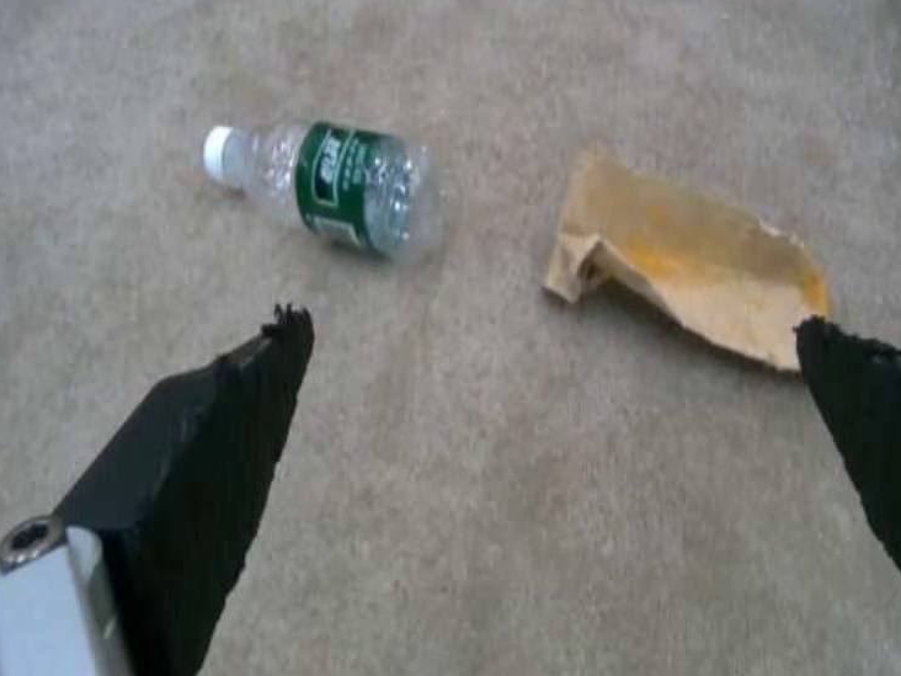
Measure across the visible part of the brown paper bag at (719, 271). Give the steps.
Actual size ≈ 16.7 cm
Edges: (560, 221), (828, 306)
Apparent size = √((828 - 560)² + (306 - 221)²) = 281 px
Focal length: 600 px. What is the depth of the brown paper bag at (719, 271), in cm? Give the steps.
Distance from the camera = focal length × actual size / apparent size = 600 × 16.7 / 281 = 35.7 cm
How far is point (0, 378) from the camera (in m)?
0.366
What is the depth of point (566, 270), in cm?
38.1
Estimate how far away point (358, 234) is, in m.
0.387
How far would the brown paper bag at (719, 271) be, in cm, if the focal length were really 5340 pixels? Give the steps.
Distance from the camera = focal length × actual size / apparent size = 5340 × 16.7 / 281 = 317.4 cm
